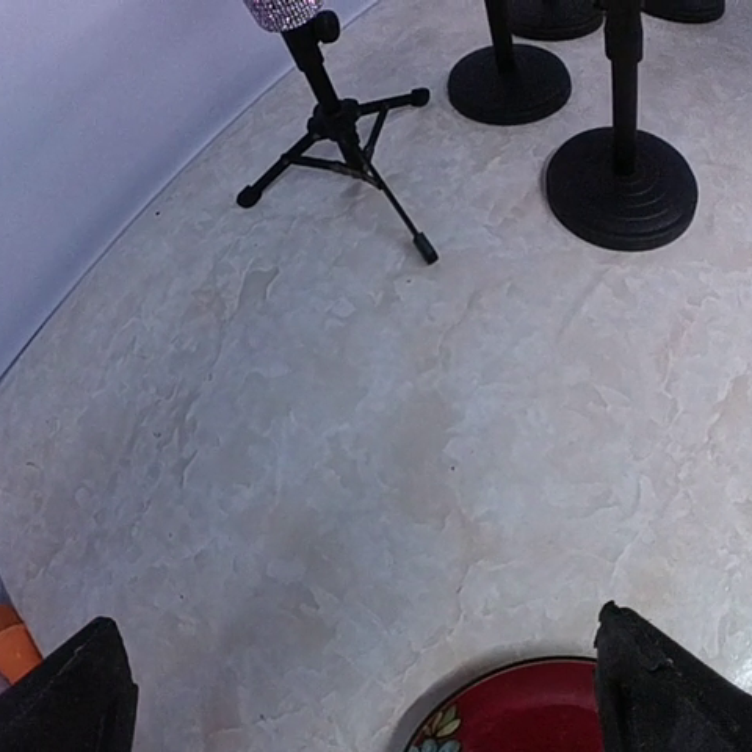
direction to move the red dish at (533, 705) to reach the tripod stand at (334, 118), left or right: left
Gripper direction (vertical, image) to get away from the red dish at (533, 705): up.
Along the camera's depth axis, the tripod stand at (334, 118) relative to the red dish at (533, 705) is farther.
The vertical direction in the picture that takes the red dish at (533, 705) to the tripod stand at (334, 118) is up.
